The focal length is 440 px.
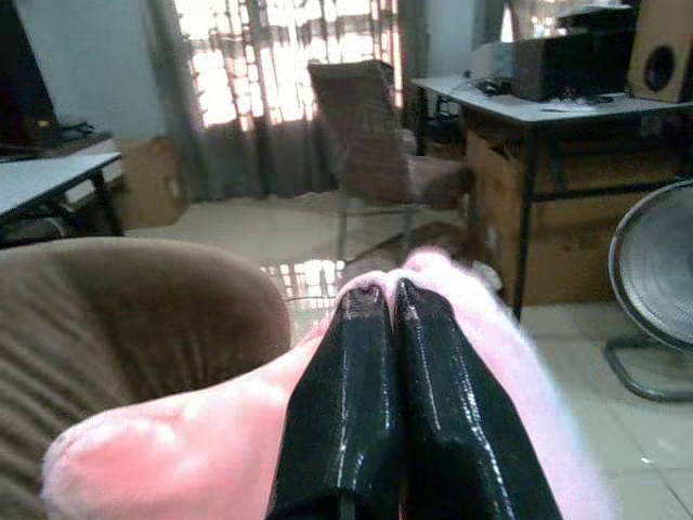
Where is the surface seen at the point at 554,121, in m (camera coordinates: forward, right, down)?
(1.058, 0.495, -0.335)

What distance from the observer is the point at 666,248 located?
1.10 metres

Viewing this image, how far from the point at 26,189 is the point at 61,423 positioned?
0.60 m

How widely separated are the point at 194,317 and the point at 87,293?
0.502 feet

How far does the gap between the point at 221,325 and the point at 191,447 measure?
0.61 metres

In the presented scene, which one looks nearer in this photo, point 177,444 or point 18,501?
point 177,444

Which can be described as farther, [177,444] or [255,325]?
[255,325]

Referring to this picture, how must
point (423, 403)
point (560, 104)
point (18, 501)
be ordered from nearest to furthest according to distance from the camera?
point (423, 403)
point (18, 501)
point (560, 104)

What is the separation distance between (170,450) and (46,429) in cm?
52.9

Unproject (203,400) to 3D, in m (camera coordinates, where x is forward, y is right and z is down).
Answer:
(0.144, -0.047, 0.045)

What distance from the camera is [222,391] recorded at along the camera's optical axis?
146mm

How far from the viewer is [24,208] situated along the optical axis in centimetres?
84.7

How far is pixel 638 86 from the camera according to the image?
3.968 feet

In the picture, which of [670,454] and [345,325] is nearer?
[345,325]

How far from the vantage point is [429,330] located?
0.08 meters

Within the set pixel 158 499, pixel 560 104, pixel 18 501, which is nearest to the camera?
pixel 158 499

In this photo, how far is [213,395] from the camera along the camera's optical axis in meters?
0.14

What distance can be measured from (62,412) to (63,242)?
0.24 meters

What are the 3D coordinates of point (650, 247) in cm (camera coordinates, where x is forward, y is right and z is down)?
(111.6, 76.4, -3.5)

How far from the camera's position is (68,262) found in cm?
63.0

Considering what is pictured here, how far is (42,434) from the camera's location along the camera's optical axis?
529 millimetres

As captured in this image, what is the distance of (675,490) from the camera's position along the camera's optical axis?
0.91 metres

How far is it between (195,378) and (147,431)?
63.2 cm
